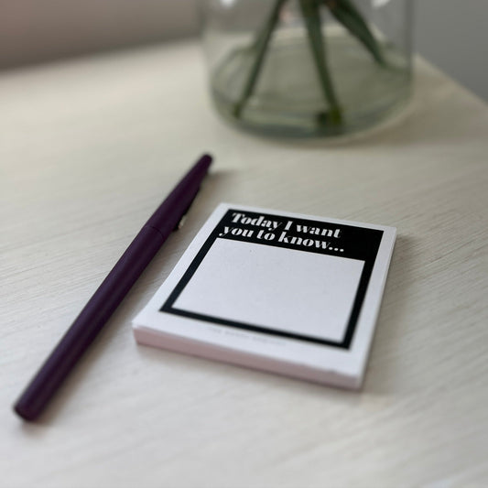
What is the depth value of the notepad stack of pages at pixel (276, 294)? 11.9 in.
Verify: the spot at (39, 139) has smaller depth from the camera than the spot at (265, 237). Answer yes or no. No.
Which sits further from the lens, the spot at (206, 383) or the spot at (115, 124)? The spot at (115, 124).
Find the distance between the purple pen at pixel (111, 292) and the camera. 12.3 in.
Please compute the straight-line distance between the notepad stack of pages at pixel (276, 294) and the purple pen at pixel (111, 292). 2.3 in.
